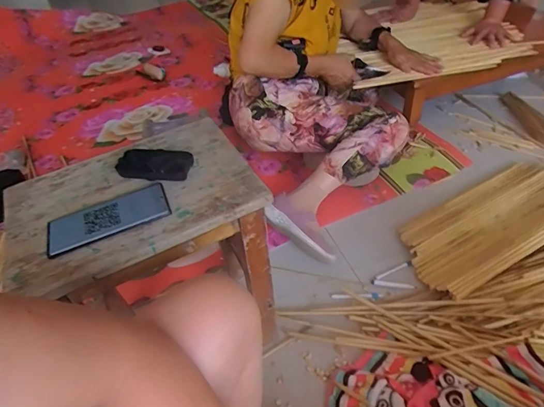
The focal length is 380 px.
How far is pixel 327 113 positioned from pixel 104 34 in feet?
5.378

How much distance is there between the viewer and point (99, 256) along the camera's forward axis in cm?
48.4

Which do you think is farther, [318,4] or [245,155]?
[245,155]

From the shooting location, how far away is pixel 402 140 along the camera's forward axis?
41.64 inches

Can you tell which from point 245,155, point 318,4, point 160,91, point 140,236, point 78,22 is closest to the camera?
point 140,236

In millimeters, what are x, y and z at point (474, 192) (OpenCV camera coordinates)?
(565, -30, 1061)

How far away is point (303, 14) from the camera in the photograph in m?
1.012

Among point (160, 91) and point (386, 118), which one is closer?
point (386, 118)

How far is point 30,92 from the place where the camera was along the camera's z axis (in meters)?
1.643

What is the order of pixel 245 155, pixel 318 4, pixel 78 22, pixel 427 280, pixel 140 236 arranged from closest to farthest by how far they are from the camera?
pixel 140 236 < pixel 427 280 < pixel 318 4 < pixel 245 155 < pixel 78 22

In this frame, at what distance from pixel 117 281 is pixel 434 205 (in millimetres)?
856

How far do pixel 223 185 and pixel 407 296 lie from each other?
55.9 centimetres

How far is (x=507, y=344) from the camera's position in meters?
0.732

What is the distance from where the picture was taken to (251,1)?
3.308ft

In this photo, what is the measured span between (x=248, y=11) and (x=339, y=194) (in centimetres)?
56.6

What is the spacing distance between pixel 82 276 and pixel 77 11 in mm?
2335

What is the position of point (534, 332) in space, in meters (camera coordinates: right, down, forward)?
(0.512, 0.252, 0.744)

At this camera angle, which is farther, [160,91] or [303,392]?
[160,91]

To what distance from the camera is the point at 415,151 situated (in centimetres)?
123.8

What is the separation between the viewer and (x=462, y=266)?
0.905 metres

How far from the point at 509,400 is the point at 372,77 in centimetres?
89.0

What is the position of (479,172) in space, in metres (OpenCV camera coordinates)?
(0.616, -0.093, 1.131)

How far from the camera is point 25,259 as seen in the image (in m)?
0.489
